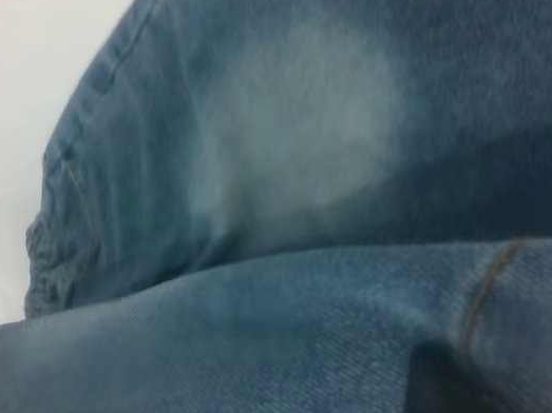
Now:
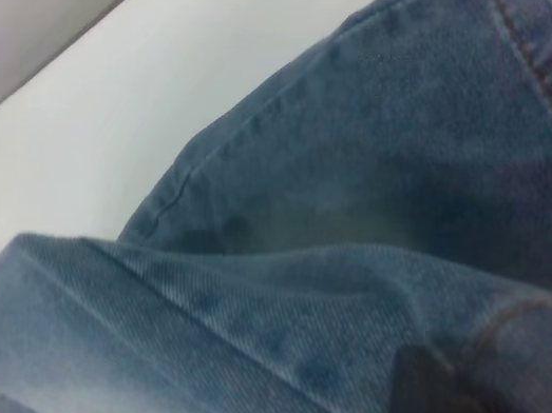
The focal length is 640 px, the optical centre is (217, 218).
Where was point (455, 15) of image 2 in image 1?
out of view
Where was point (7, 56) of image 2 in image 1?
out of view
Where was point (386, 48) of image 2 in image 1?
out of view
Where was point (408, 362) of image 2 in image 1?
on the gripper
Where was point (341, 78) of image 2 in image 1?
out of view
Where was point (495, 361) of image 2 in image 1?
on the gripper
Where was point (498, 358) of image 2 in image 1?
on the gripper
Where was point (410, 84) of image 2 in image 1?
out of view
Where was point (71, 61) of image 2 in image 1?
out of view
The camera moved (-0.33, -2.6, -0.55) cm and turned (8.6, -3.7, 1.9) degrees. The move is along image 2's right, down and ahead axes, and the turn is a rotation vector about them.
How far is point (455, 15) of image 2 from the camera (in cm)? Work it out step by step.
In image 1: out of view, so can't triangulate
Depth: about 25.1 cm
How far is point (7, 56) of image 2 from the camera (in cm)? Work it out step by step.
In image 1: out of view, so can't triangulate
Depth: about 64.7 cm
